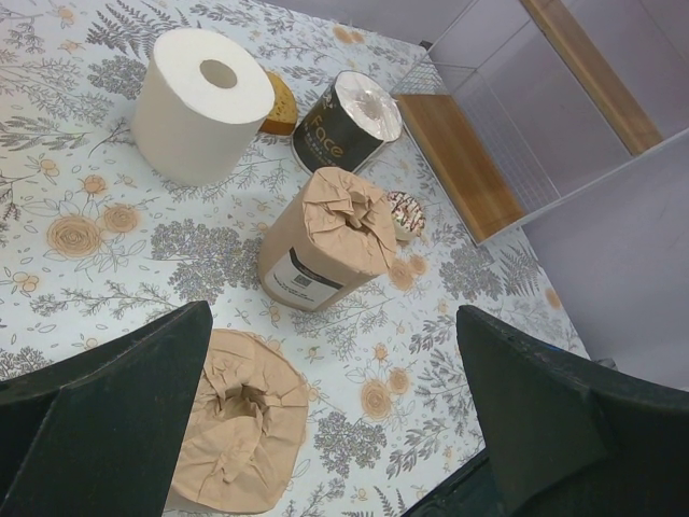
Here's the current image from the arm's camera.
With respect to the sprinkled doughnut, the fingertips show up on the left side of the frame.
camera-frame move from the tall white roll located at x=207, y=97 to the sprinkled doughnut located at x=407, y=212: 0.207 m right, 0.075 m down and 0.209 m forward
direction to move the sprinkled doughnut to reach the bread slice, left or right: left
